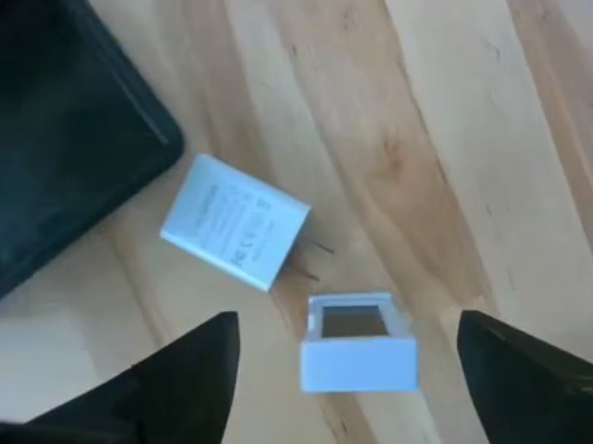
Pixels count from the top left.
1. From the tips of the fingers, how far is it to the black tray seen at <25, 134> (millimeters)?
159 millimeters
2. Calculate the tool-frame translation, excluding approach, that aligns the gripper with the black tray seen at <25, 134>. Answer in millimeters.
left: 127 millimeters / up: 39 millimeters
